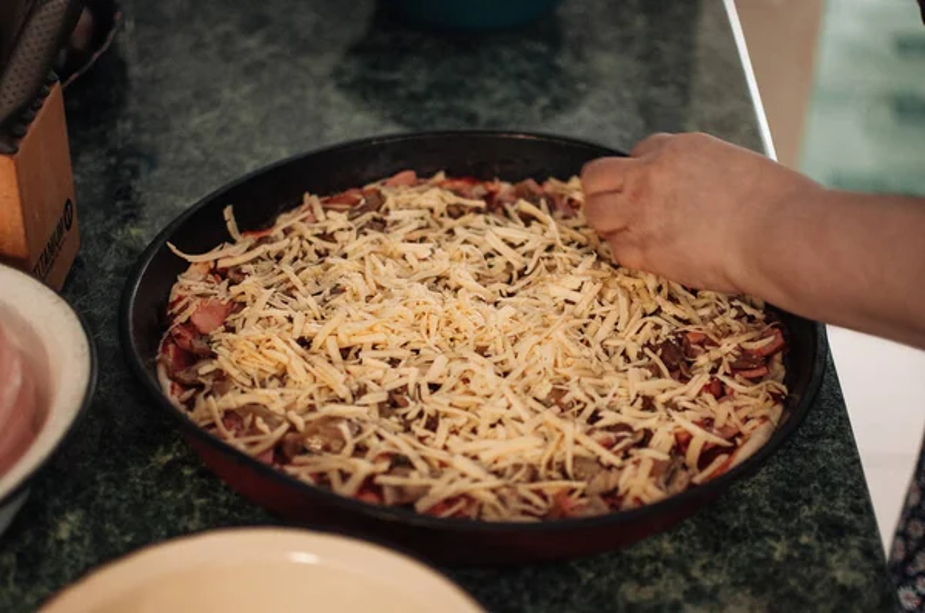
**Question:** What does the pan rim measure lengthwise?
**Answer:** around 30.1cm

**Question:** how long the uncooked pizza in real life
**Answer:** I'd guess 31.9cm.

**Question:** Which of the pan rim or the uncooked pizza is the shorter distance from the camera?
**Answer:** Looks like the pan rim.

